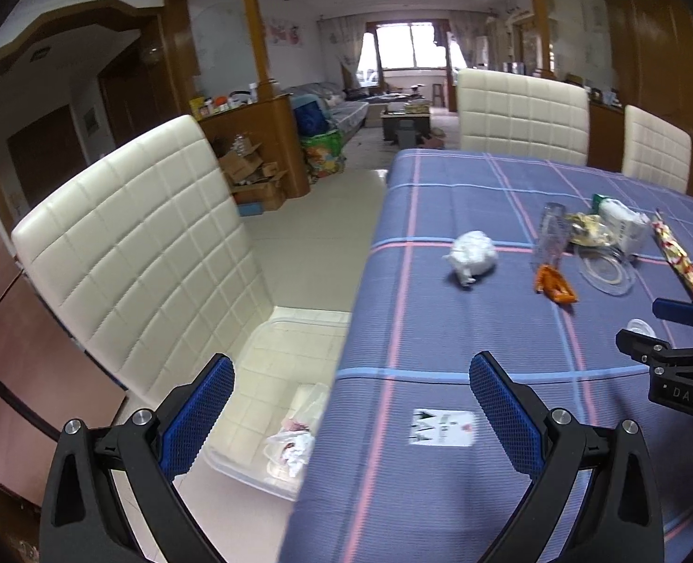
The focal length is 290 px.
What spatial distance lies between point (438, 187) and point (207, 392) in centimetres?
42.8

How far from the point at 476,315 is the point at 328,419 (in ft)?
0.484

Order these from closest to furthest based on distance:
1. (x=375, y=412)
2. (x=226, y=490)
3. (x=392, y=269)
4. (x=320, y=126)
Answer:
(x=375, y=412) → (x=392, y=269) → (x=226, y=490) → (x=320, y=126)

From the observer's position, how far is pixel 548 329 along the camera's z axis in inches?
7.94

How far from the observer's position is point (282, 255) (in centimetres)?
171.3

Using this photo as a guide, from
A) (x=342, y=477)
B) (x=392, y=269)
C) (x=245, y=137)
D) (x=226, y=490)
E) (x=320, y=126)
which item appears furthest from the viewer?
(x=320, y=126)

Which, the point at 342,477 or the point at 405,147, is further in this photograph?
the point at 405,147

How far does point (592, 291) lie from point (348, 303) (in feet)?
3.766

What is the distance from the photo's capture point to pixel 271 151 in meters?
2.068

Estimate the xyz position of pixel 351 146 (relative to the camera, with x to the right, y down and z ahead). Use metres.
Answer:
(0.059, -1.675, 3.298)

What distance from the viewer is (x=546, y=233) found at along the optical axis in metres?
0.222

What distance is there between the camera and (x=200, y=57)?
1703mm

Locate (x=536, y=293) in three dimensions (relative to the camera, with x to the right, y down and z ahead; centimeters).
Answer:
(18.1, 1.2, 23.3)

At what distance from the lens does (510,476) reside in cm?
12.7

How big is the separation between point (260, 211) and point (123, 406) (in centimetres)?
172.8

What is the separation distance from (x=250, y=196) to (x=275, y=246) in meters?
0.646

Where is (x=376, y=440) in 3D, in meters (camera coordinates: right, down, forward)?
(0.019, 0.103, 0.165)

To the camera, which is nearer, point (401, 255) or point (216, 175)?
point (401, 255)

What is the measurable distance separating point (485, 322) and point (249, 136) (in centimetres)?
232.1

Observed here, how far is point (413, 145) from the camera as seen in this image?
2.919 metres

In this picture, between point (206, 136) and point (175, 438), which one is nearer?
point (175, 438)

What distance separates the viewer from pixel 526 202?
1.188ft

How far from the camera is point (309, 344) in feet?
1.871
